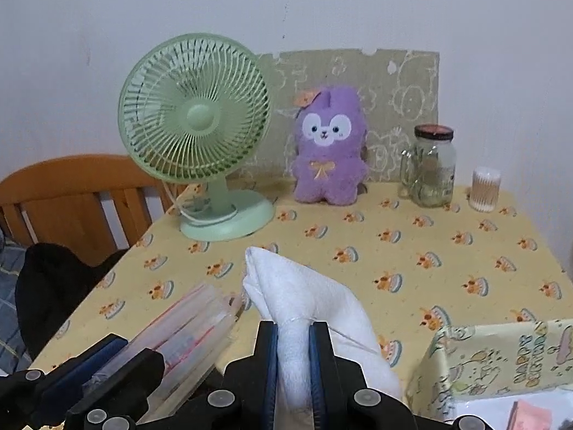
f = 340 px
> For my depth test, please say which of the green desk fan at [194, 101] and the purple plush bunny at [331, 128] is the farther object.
The purple plush bunny.
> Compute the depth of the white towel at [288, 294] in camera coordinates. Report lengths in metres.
~0.137 m.
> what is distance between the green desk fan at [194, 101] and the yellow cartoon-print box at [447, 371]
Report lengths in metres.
~0.400 m.
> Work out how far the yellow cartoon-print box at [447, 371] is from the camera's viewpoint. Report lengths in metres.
~0.182 m.
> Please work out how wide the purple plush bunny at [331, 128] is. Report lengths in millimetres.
~120 mm.
